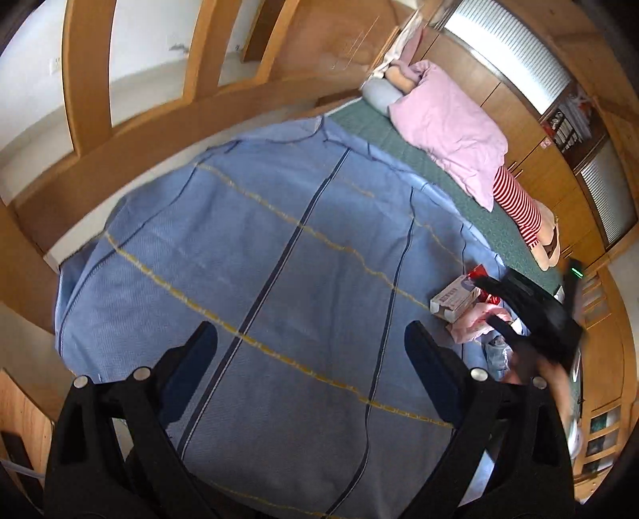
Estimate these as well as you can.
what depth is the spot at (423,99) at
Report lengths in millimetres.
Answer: about 589 mm
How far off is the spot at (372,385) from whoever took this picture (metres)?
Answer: about 0.235 m
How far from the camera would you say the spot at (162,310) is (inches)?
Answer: about 7.6 in
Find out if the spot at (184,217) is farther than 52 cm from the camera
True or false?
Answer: false
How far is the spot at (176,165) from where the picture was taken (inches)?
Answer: about 10.9 in
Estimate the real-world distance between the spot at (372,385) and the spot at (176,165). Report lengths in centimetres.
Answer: about 36.1 cm
